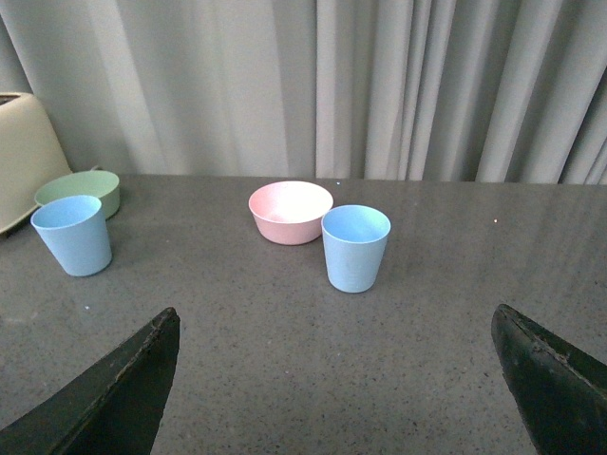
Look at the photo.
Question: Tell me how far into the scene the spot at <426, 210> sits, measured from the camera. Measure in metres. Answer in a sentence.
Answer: From the lens, the spot at <426, 210> is about 0.616 m away.

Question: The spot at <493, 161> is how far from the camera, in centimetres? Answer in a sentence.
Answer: The distance from the camera to the spot at <493, 161> is 68.0 cm.

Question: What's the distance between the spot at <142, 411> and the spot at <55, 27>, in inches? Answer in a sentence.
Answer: A straight line from the spot at <142, 411> to the spot at <55, 27> would be 29.6 in long.

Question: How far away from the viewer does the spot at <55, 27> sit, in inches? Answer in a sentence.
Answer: Looking through the camera, the spot at <55, 27> is about 24.3 in away.

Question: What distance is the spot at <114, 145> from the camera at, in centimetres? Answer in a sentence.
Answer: The z-distance from the camera to the spot at <114, 145> is 73.4 cm.

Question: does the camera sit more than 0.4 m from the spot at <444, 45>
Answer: Yes

